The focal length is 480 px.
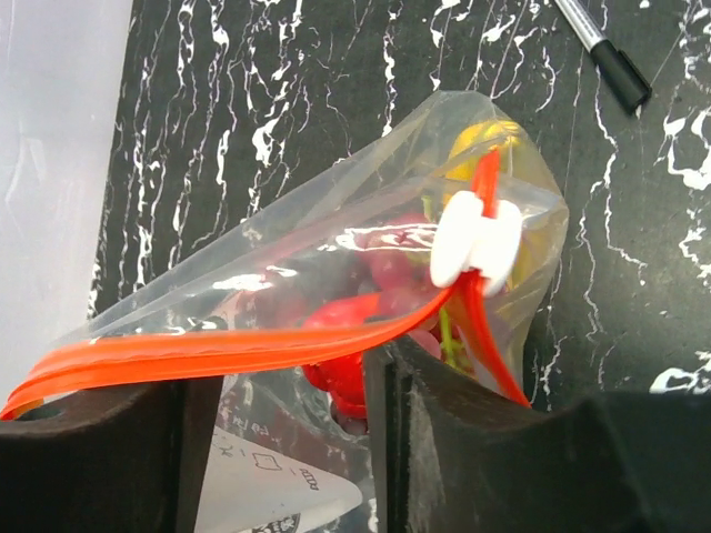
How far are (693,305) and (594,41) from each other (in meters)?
0.154

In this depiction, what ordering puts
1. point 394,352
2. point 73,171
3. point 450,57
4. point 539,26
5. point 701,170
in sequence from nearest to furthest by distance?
point 394,352 < point 701,170 < point 539,26 < point 450,57 < point 73,171

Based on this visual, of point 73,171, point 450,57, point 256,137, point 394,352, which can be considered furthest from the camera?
point 73,171

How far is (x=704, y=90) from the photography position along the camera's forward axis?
25.9 centimetres

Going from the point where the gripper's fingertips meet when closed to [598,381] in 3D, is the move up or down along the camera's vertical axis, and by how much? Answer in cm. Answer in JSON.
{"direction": "down", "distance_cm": 4.4}

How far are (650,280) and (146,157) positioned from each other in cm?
48.4

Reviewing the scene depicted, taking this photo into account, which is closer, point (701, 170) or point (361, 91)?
point (701, 170)

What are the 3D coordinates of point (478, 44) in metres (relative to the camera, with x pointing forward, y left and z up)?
(0.327, -0.081, 0.147)

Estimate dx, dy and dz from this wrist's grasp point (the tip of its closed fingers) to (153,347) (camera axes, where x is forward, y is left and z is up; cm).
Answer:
(-4.7, 2.4, 0.1)

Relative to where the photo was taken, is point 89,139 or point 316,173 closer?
point 316,173

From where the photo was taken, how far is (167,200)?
492 millimetres

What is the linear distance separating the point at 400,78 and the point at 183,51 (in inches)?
10.95

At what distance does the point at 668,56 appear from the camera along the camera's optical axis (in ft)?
0.885

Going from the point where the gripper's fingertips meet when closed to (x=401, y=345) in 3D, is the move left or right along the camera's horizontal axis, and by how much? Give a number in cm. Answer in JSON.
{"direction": "right", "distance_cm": 3.0}

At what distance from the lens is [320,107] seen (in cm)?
39.5

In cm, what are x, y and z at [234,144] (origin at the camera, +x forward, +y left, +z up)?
(44.5, 11.3, 11.4)

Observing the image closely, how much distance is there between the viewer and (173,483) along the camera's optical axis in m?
0.096

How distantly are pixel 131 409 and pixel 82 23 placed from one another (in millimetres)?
642

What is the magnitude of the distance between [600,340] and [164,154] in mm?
440

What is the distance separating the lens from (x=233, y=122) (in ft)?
1.474

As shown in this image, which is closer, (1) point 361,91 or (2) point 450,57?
(2) point 450,57

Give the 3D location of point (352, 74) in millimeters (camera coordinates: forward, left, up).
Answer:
(381, 3, 151)

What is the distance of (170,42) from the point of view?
1.705 feet

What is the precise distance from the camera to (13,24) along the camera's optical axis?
496 mm

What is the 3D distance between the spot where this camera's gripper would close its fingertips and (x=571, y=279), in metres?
0.195

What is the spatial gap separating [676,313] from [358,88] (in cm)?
25.9

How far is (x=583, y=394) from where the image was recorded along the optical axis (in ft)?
0.894
